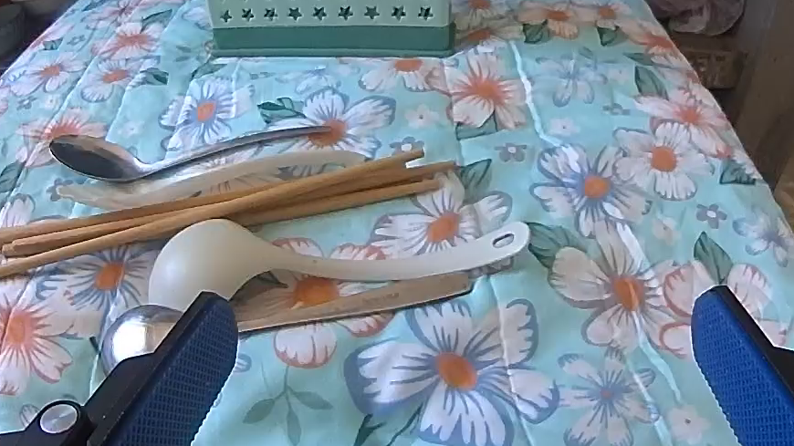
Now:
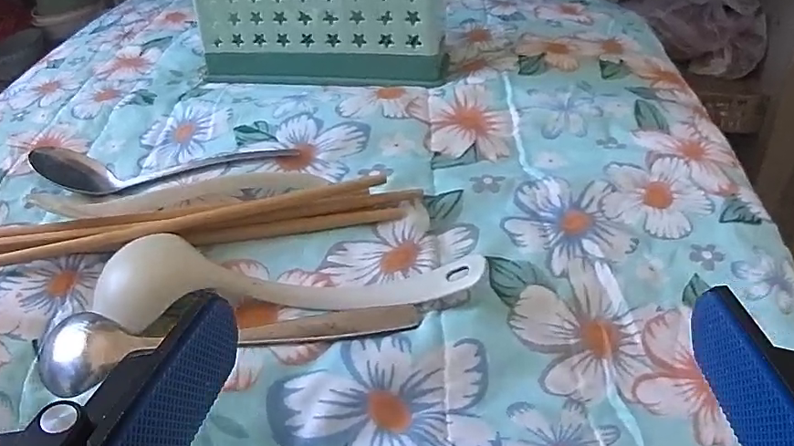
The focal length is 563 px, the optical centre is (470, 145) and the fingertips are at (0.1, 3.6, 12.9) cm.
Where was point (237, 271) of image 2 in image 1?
[290, 249]
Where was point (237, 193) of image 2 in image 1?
[275, 173]
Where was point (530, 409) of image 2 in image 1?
[578, 358]
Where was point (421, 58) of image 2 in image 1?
[433, 29]
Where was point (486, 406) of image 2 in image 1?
[540, 359]
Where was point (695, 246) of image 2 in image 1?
[701, 206]
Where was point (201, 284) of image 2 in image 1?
[258, 267]
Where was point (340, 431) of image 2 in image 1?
[415, 393]
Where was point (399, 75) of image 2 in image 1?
[411, 45]
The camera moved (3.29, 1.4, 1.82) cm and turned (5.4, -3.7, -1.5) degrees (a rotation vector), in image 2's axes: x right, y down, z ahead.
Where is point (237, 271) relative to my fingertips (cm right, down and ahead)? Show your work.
In image 1: (290, 249)
Lens distortion: too large to triangulate
Depth by eye ~ 22.7 cm
Right of the camera ~ -10.2 cm
Down from the camera ~ 5.5 cm
From the fingertips = (right, down, depth) - fingertips = (-10.2, 5.5, 22.7) - (0.1, 3.6, 12.9) = (-10.3, 1.9, 9.8) cm
Between the fingers? no
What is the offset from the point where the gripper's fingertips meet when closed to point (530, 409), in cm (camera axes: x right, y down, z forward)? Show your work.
In image 1: (578, 358)
Lens distortion: significant, but it mostly cancels in the depth
Without the rotation = (578, 358) rotated by (-5.4, 3.7, 1.5) degrees = (615, 428)
Parallax in x = 615 - 530 = 85 px
Pixels from centre = 615 - 470 = 145 px
Depth = (focal length * move right - pixels from centre * move ahead) / parallax = (563 * 3.29 - 145 * 1.82) / 85 = (1852.27 - 263.9) / 85 = 1588.37 / 85 = 18.7 cm
Right of the camera ~ 2.2 cm
Down from the camera ~ 9.6 cm
From the fingertips = (right, down, depth) - fingertips = (2.2, 9.6, 18.7) - (0.1, 3.6, 12.9) = (2.1, 6.0, 5.8) cm
Between the fingers? no
